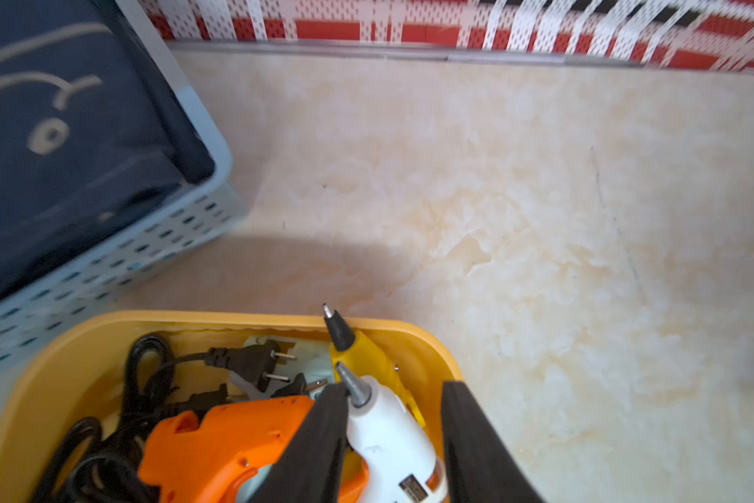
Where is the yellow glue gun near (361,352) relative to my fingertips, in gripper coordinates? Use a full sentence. It's 1.6 cm left, 4.5 cm down and 5.7 cm forward in the gripper's frame.
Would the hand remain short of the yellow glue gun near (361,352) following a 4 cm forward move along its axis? yes
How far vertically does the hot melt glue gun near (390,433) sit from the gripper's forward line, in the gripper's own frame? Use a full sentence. To line the gripper up with the hot melt glue gun near (390,433) in its own frame, it must move 5.5 cm down.
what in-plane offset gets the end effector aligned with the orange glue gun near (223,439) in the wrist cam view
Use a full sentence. In its own frame, the gripper should go toward the orange glue gun near (223,439) by 8.8 cm left and 8.0 cm down.
